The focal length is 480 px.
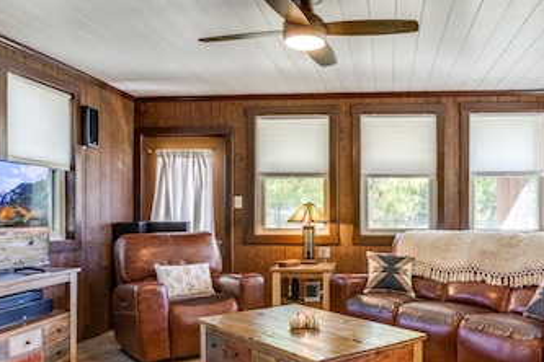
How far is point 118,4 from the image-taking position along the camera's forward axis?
303 cm

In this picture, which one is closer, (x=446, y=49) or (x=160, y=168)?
(x=446, y=49)

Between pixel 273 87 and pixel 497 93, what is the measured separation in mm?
2273

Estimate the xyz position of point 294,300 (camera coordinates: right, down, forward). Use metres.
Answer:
(0.24, 1.20, 4.68)

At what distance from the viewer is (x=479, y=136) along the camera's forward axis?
481 cm

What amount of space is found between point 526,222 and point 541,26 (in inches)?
91.7

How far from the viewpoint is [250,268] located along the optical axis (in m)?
5.18

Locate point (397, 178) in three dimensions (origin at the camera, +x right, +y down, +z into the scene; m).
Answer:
(1.34, -0.02, 4.99)

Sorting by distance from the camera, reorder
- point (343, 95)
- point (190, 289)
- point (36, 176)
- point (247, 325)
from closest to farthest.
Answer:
point (247, 325) → point (36, 176) → point (190, 289) → point (343, 95)

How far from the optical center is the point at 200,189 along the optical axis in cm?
533

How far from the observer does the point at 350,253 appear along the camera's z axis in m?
4.96

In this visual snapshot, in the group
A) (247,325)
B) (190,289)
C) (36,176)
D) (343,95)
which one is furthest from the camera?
(343,95)

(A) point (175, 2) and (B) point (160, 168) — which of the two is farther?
(B) point (160, 168)

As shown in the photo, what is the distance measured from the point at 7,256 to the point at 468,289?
11.0 feet

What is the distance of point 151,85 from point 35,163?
140 cm

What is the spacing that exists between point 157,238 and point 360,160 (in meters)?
2.18

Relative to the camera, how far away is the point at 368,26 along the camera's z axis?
2557mm

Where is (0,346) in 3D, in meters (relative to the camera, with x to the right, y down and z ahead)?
(-1.58, 0.98, 2.90)

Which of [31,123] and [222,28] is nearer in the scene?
[222,28]

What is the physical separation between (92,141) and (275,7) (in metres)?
2.74

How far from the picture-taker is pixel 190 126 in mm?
5321

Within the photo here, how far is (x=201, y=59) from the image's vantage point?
406cm

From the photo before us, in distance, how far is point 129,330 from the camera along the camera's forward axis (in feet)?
12.4
